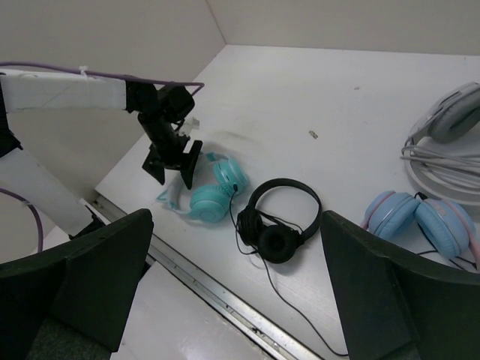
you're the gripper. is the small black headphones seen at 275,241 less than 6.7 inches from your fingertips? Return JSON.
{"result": false}
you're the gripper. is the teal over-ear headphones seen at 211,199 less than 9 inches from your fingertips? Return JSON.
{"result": false}
